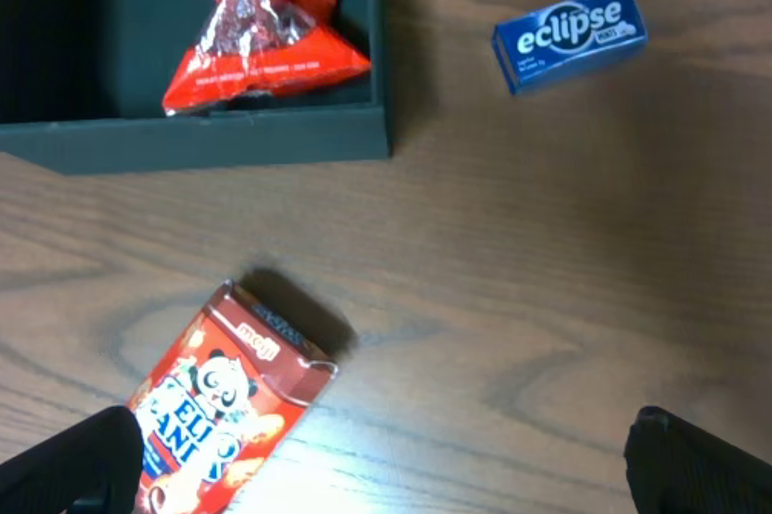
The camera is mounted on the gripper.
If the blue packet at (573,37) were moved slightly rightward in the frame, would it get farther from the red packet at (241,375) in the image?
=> yes
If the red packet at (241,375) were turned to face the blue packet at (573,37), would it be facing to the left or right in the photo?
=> right
